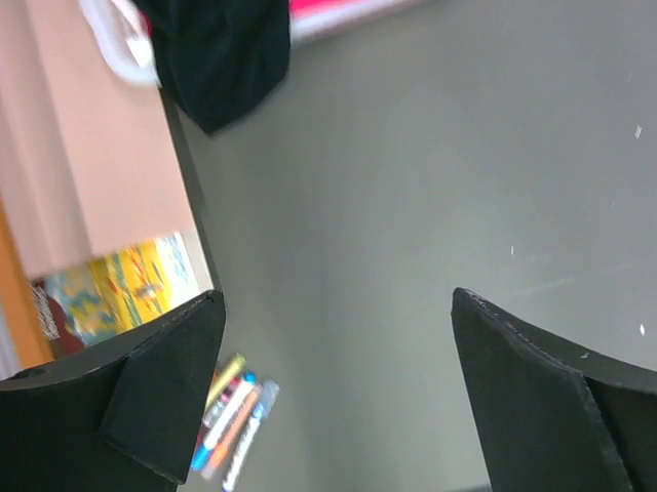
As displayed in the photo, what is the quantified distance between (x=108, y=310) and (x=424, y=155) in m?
0.343

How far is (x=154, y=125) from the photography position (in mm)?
368

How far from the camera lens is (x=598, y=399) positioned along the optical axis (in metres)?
0.064

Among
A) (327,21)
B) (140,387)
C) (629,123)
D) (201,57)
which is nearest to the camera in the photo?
(140,387)

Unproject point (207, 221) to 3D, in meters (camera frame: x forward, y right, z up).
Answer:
(0.420, -0.132, 0.026)

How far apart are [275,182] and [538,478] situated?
0.360 m

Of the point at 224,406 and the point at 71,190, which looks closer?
the point at 71,190

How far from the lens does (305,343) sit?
41.7 centimetres

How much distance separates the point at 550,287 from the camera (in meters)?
0.387

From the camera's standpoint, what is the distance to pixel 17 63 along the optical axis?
383 millimetres

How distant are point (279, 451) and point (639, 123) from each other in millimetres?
483

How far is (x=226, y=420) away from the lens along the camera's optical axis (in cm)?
42.2

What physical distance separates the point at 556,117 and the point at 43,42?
49.6cm

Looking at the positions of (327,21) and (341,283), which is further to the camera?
(341,283)

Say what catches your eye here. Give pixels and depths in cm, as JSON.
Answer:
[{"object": "colourful book", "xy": [123, 289], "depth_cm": 38.3}]

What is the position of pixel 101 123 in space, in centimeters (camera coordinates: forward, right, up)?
(37.4, -21.9, 11.6)

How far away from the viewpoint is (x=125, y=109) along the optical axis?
14.61 inches

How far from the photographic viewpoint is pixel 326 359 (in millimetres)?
416
